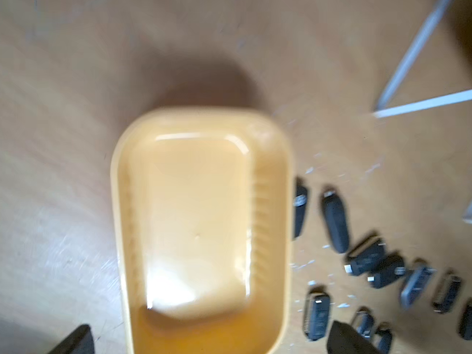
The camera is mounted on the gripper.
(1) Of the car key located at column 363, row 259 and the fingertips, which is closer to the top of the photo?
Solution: The car key located at column 363, row 259 is closer to the top edge than the fingertips.
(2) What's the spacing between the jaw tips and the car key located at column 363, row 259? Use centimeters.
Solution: That's about 34.9 centimeters.
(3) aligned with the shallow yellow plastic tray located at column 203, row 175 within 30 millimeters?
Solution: yes
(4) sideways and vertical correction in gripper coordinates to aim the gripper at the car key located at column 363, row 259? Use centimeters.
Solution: You'd move 22.7 centimeters to the right and 15.0 centimeters down.
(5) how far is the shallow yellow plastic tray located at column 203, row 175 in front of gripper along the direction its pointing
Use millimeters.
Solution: 198 millimeters.
